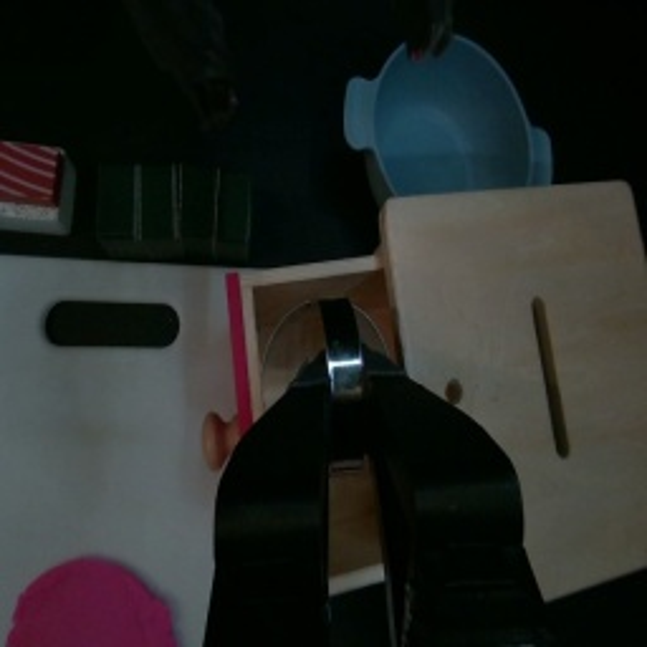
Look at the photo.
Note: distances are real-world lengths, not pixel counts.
* **distance from the point at (456, 428) to the point at (157, 307):** 25.4cm.
* **the point at (66, 554) distance from lens:** 25.2cm.
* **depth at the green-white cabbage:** Not found.
